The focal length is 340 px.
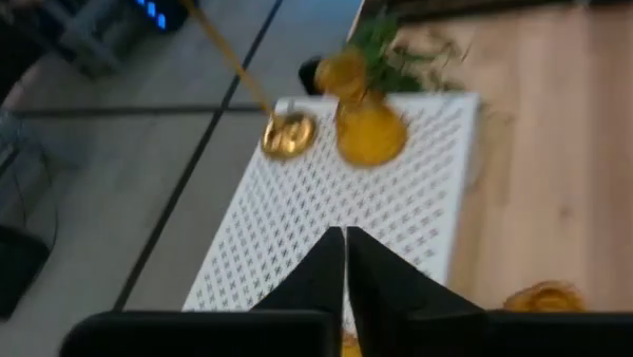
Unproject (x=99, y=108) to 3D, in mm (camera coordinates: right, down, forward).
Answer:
(-1792, -580, 2806)

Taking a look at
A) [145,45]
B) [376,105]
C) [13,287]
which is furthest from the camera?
[145,45]

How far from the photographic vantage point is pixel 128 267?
1723mm

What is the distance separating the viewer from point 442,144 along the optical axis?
297 mm

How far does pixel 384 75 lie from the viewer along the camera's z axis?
17.23 inches

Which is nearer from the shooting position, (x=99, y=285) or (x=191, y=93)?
(x=99, y=285)

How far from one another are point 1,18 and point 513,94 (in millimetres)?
3771

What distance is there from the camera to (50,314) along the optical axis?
1.776 m

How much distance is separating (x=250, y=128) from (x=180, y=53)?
4.312ft

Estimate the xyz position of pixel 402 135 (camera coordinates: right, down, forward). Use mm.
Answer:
(77, -38, 307)

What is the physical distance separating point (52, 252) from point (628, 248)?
2.614 metres

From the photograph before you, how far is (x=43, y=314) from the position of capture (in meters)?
1.798

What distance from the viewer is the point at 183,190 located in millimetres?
1878

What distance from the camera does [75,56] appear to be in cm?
295.1

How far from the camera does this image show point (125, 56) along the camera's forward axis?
10.386 ft

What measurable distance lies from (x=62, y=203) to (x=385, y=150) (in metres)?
2.673

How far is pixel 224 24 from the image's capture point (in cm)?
270.7

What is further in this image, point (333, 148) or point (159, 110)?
point (159, 110)

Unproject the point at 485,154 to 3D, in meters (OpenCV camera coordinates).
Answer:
(0.216, -0.030, 0.436)

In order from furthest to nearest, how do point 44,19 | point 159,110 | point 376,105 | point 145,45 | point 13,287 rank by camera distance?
point 145,45, point 44,19, point 159,110, point 13,287, point 376,105

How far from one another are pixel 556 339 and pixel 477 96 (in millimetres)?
312

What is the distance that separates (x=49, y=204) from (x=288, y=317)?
2.977 meters

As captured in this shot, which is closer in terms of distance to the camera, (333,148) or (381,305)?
(381,305)
